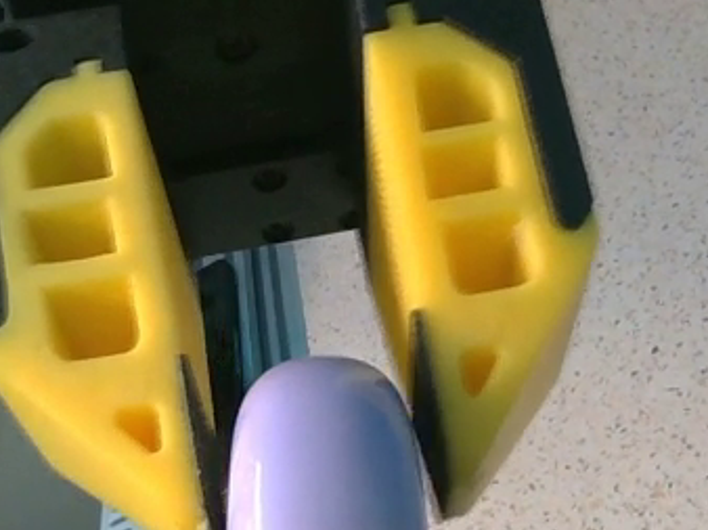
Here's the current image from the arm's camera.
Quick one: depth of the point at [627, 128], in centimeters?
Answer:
roughly 52 cm
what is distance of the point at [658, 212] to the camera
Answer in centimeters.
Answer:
roughly 47 cm
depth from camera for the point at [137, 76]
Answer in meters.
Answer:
roughly 0.13 m
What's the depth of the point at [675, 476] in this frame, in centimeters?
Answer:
roughly 37 cm
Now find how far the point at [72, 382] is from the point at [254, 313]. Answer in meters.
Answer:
roughly 0.50 m
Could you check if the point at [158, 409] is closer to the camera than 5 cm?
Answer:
no
